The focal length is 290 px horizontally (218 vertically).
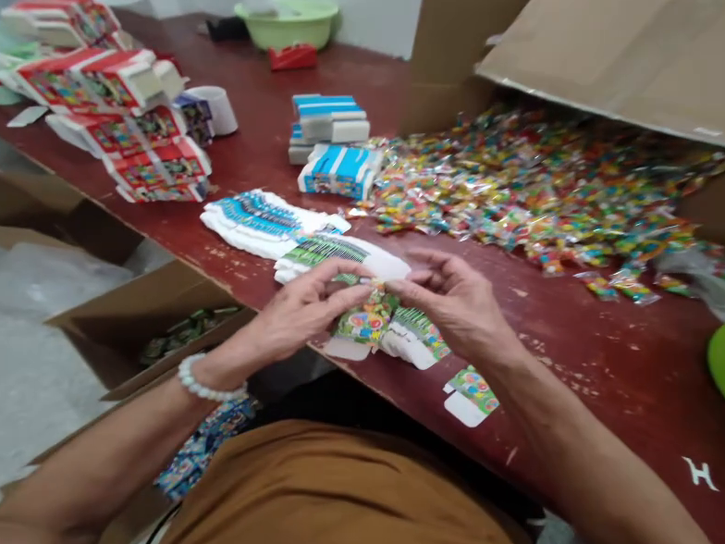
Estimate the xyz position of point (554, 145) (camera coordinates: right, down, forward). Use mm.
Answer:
(329, -288, 539)

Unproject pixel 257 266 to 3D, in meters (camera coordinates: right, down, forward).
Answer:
(-0.166, -0.011, 0.456)

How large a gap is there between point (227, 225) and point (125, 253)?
3.741ft

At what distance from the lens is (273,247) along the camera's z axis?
45.7cm

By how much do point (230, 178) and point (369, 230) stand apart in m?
0.334

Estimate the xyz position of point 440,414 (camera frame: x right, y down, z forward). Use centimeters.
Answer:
(8.8, 21.7, 32.6)

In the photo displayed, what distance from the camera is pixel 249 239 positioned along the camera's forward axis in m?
0.467

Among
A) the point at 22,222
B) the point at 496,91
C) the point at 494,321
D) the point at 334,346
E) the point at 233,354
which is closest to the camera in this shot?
the point at 233,354

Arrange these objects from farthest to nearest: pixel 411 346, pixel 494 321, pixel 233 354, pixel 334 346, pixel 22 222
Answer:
1. pixel 22 222
2. pixel 411 346
3. pixel 334 346
4. pixel 494 321
5. pixel 233 354

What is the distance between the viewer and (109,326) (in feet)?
2.566

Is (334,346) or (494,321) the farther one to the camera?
(334,346)

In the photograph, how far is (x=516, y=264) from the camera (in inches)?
19.16

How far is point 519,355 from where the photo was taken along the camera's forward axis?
0.712ft

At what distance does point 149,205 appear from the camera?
20.85 inches

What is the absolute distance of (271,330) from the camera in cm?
21.1

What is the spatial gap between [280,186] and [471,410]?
1.924 feet

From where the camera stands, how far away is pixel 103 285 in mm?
1060

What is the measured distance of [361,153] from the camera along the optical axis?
58.3cm

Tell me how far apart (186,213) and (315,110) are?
0.340 meters

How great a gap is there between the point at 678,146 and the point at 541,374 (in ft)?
1.957

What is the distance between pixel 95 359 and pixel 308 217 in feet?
2.835

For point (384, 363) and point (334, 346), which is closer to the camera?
point (334, 346)
